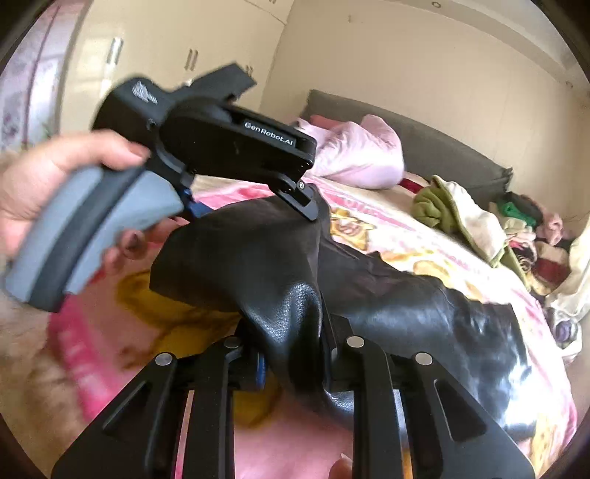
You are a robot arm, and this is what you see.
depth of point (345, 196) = 25.8 inches
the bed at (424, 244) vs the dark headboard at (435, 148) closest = the bed
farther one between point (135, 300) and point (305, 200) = point (135, 300)
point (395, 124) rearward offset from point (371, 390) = 65.6 inches
